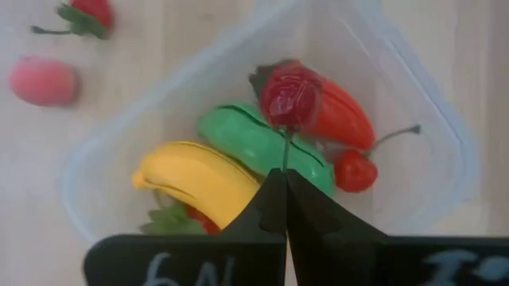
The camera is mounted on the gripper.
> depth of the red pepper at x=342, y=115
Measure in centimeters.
14 centimeters
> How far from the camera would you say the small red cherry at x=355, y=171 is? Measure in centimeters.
14 centimeters
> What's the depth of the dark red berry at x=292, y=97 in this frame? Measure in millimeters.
128 millimeters
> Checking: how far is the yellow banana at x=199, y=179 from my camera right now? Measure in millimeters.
133 millimeters
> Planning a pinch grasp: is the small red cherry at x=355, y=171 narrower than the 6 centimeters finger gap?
yep
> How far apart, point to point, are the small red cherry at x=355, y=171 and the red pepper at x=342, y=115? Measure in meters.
0.03 meters
